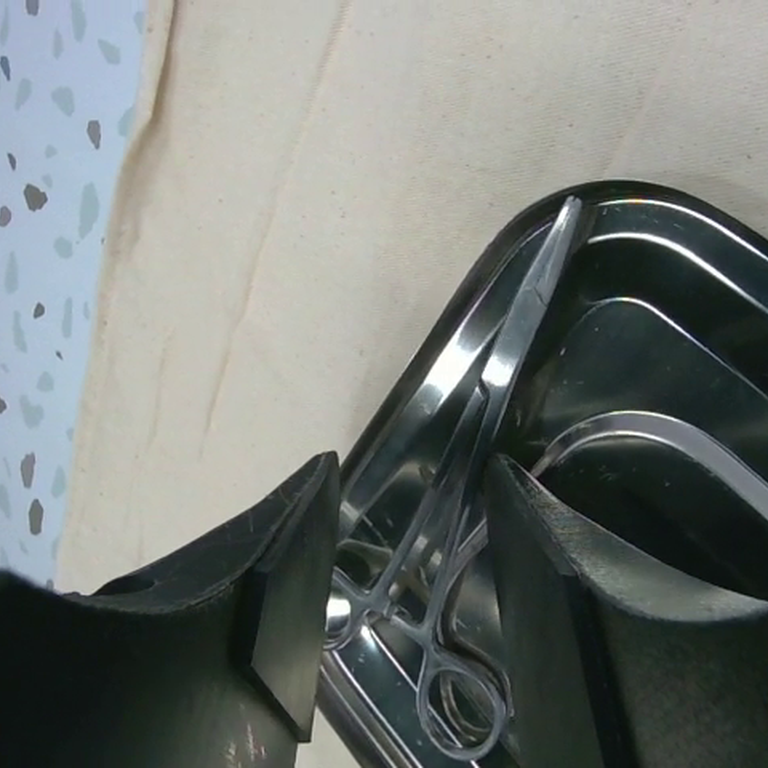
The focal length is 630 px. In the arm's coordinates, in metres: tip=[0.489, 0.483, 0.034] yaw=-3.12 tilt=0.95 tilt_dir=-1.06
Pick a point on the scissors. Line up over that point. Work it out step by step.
Scissors: at (448, 496)
Spot straight below the gripper: (432, 463)
Gap right in the image ≈ 0.004 m
Gap up in the image ≈ -0.008 m
Image right, in the arm's axes = (cos(yaw), sin(yaw)) = (cos(-3.12), sin(-3.12)) = (-1.000, -0.022)
Image up, in the arm's axes = (-sin(yaw), cos(yaw)) = (0.022, -1.000)
Move = gap right * image right + gap up * image up = 0.004 * (-1.000, -0.022) + (-0.008) * (0.022, -1.000) = (-0.004, 0.008) m
Target = tip + move = (0.489, 0.483) + (-0.004, 0.008) = (0.485, 0.491) m
Length of the move = sqrt((-0.004)^2 + 0.008^2) = 0.009 m
Lined up before moving (within 0.02 m)? 0.009 < 0.02, so yes
